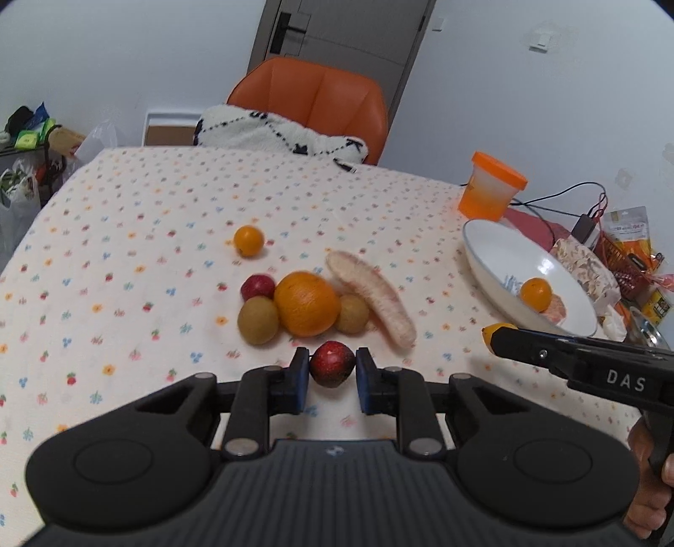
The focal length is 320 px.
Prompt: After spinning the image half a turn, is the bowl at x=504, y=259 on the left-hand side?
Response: Yes

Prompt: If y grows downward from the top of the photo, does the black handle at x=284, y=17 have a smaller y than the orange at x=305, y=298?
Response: Yes

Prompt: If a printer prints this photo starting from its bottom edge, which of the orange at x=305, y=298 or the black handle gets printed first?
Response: The orange

